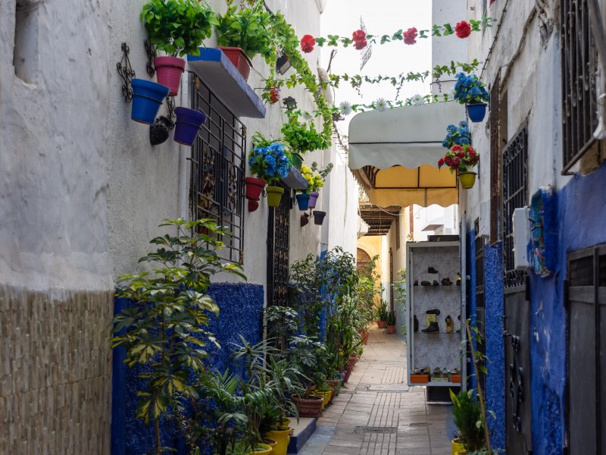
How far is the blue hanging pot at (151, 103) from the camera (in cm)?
428.5
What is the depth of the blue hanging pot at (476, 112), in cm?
726.6
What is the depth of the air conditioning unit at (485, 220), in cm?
707.0
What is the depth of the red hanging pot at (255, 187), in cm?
756.2
